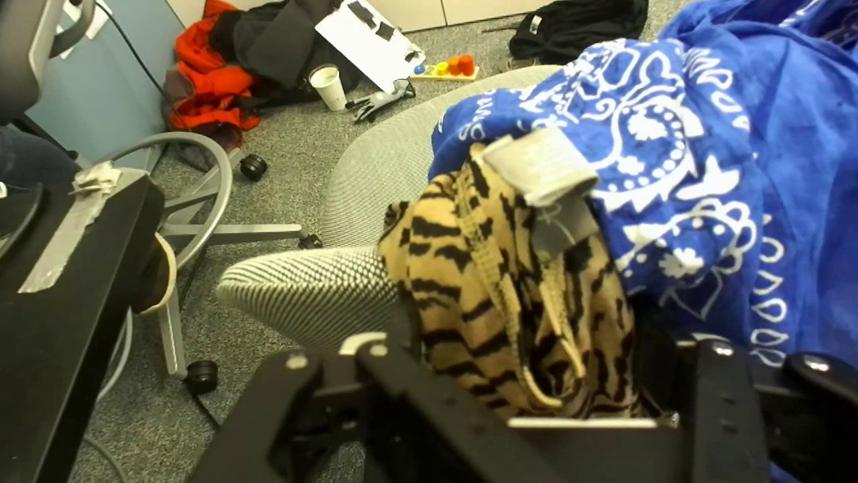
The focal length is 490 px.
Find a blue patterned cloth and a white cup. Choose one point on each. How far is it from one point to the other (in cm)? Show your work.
Blue patterned cloth: pixel (707, 115), depth ≈ 14.2 cm
White cup: pixel (326, 82), depth ≈ 150.4 cm
Gap across the image ≈ 60.8 cm
Depth gap = 150.4 − 14.2 = 136.2 cm
Distance = √(gap across the image² + depth gap²) = √(60.8² + 136.2²) = 149.2 cm
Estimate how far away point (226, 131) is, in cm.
157.8
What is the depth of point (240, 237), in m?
1.244
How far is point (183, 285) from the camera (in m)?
1.278
